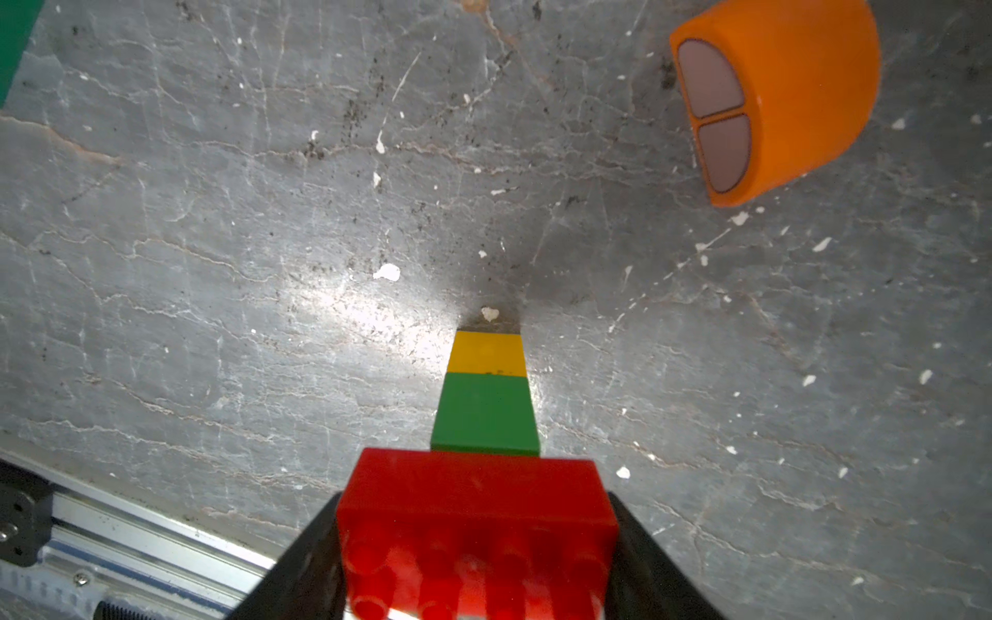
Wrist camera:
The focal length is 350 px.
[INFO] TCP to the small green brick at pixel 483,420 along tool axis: 2.1 cm
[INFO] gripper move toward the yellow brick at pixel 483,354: 0.1 cm to the right, 0.7 cm up, 6.2 cm forward
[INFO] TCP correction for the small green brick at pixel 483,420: 0.1 cm to the right, 1.0 cm up
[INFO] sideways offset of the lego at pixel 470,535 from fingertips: 0.2 cm to the left
